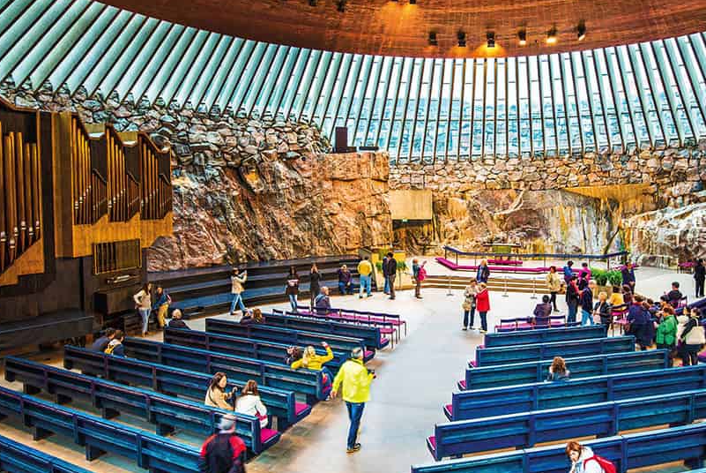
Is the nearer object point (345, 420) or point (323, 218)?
point (345, 420)

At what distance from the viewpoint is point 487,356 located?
711 cm

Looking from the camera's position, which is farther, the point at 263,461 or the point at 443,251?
the point at 443,251

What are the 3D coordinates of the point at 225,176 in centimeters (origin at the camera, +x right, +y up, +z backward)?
(-453, 220, -1917)

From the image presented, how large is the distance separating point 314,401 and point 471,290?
206 inches

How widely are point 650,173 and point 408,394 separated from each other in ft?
67.3

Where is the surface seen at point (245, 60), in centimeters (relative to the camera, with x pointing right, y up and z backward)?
(-397, 671, -1969)

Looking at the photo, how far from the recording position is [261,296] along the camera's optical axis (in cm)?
1499

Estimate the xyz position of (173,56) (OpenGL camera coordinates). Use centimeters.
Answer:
(-619, 635, -1859)

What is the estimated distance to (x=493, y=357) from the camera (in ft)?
23.3

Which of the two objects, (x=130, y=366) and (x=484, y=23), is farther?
(x=484, y=23)

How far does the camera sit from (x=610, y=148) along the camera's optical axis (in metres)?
22.7

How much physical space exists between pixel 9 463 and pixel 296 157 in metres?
16.5

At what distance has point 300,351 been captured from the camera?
7.42m

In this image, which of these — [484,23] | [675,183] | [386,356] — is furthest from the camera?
[675,183]

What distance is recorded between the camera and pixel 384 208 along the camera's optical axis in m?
21.3

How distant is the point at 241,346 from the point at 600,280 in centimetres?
1038

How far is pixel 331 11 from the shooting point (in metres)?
13.2

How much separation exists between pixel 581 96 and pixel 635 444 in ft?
72.7

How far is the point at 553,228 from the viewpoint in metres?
23.3

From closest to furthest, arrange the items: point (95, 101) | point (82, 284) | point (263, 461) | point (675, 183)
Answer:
point (263, 461) → point (82, 284) → point (95, 101) → point (675, 183)

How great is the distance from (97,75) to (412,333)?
14.0 meters

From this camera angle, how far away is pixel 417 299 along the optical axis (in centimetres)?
1426
